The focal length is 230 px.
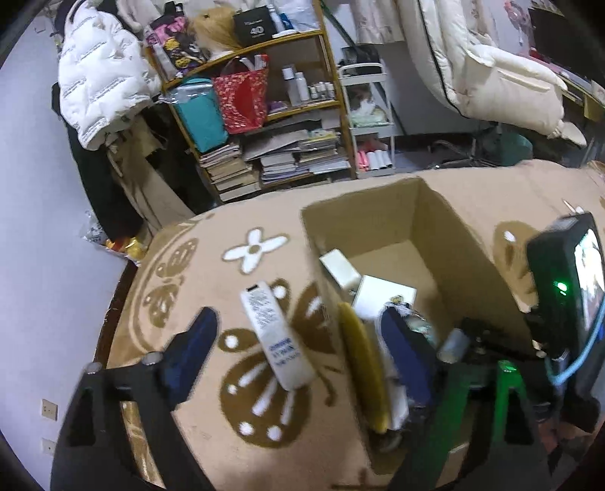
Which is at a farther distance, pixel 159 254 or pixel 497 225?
pixel 159 254

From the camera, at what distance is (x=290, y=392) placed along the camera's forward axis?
8.79 inches

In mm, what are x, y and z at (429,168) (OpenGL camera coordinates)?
(667, 401, -1010)

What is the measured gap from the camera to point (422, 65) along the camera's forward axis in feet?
1.792

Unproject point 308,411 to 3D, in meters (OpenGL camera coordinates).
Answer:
(0.010, -0.176, -0.205)

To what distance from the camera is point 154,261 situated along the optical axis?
0.459 metres

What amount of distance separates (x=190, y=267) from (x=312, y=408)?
0.314 meters

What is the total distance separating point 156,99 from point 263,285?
892 millimetres

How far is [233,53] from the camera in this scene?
64.0 centimetres

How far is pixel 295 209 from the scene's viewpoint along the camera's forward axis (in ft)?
1.379

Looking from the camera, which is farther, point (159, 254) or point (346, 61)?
point (346, 61)

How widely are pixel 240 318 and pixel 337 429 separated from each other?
0.616 feet

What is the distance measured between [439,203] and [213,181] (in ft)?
3.376

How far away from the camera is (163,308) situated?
349 mm

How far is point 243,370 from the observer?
249mm

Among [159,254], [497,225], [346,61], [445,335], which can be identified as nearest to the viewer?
[445,335]

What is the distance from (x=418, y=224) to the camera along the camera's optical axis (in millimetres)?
270

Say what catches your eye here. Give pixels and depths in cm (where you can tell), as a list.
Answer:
- open cardboard box (378, 215): 26.5 cm
- white trolley (367, 113): 87.5 cm
- cluttered wooden shelf (265, 94)
- white tube (276, 336): 25.0 cm
